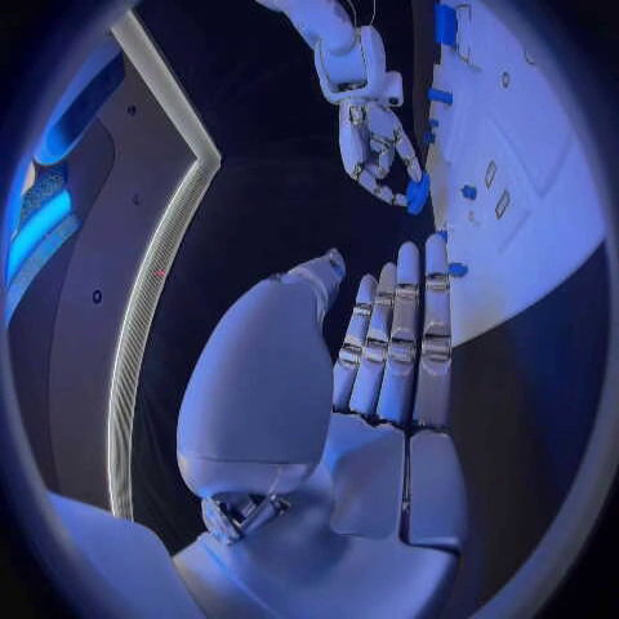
The point at [177, 170]: more than 30 in from the lens or not? Format: JSON
Answer:
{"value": true}
Give the range difference of the point at [165, 237] relative to the point at [293, 181]. In inches, please. A rough figure will do. Format: JSON
Answer:
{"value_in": 6}
Please report the distance between the lens and the point at [332, 172]. In inches, please. A rough figure will do. Format: JSON
Answer:
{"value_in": 35}
Let me know the depth of the point at [459, 308]. In inches, please. A rough figure will do. Format: JSON
Answer:
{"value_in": 8}
How much distance separates the camera from the point at [194, 239], in inches? A rough figure will do. Format: JSON
Answer:
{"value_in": 47}
At what distance from the camera does the point at [334, 167] appear, in inches? A rough figure will do. Format: JSON
Answer:
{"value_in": 35}
how far apart the point at [194, 239] and the point at [332, 172]
In inches, please. A rough figure will do. Format: JSON
Answer:
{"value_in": 45}
Roughly how far is the point at [334, 167] from the point at [165, 237] in the actual scene, in inches? A rough figure will do. Format: JSON
Answer:
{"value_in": 56}
